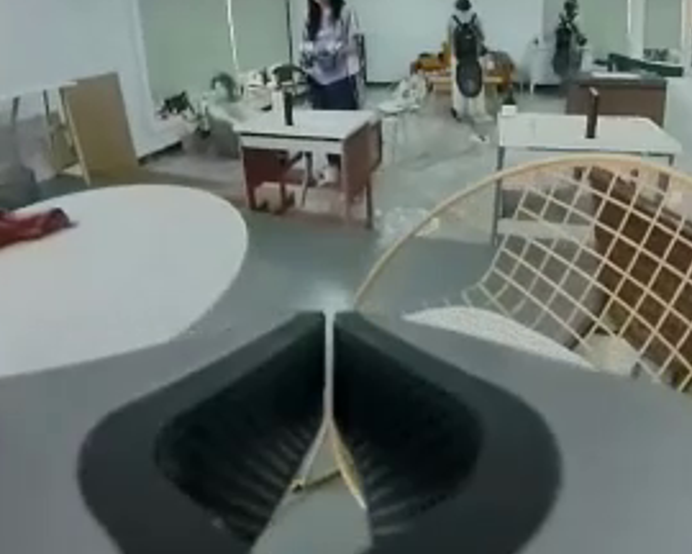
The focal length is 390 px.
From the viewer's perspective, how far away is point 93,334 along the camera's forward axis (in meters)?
0.350

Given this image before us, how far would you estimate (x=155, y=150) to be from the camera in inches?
144.17

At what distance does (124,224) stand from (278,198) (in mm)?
1665

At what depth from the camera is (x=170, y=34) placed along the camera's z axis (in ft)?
11.016

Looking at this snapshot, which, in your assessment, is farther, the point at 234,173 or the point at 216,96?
the point at 216,96

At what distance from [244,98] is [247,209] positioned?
3.309 m

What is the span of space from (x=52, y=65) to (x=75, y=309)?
3.299 meters

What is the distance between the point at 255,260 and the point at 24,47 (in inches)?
102.15

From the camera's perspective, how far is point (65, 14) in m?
2.215

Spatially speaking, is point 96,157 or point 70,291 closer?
point 70,291

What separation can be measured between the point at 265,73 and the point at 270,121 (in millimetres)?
4041

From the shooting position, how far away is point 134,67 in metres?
3.068

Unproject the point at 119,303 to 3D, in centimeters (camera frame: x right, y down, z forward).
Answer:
(-23.6, 4.2, 39.0)

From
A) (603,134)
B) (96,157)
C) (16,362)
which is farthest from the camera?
(96,157)

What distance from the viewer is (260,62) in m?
4.949

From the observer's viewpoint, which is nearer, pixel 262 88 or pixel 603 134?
pixel 603 134

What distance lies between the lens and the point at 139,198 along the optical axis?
61.4 cm

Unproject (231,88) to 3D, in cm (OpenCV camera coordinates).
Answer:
(-152.1, -238.8, 450.8)

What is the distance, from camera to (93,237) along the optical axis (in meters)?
0.506

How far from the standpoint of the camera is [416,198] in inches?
109.18

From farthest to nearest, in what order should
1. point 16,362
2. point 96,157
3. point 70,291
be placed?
1. point 96,157
2. point 70,291
3. point 16,362

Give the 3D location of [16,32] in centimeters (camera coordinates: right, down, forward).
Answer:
(-255.1, -160.7, 193.7)

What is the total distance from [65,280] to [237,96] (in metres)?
4.939
